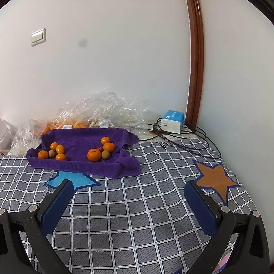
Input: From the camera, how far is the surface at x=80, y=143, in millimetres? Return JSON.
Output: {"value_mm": 460}
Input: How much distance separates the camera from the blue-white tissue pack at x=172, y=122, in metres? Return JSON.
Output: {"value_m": 0.544}
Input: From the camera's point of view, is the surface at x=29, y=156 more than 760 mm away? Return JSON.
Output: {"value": false}
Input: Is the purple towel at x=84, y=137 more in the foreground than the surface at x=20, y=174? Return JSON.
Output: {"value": false}
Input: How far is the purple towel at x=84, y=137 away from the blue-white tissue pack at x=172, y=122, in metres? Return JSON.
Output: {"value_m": 0.378}
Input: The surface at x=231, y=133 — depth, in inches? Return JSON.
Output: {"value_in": 16.5}
